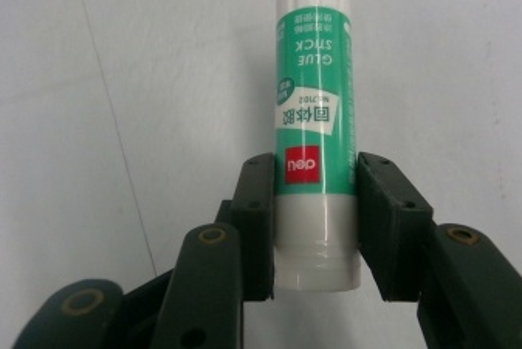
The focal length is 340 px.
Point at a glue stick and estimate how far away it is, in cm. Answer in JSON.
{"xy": [316, 259], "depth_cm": 8.1}
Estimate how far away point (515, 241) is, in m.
0.15
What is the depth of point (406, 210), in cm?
7.0
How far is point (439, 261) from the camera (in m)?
0.06
